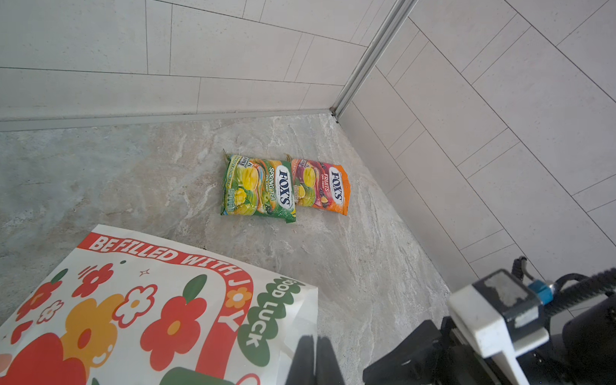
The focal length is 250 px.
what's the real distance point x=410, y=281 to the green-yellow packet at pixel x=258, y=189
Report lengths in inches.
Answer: I get 16.4 in.
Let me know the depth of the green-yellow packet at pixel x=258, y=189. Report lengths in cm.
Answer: Approximately 51.6 cm.
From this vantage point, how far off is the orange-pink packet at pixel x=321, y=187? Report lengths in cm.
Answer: Approximately 60.2 cm.
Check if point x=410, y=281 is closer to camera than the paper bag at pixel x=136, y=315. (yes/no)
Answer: no
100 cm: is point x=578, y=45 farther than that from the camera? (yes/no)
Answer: no
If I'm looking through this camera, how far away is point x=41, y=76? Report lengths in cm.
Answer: I'd estimate 39.2 cm.
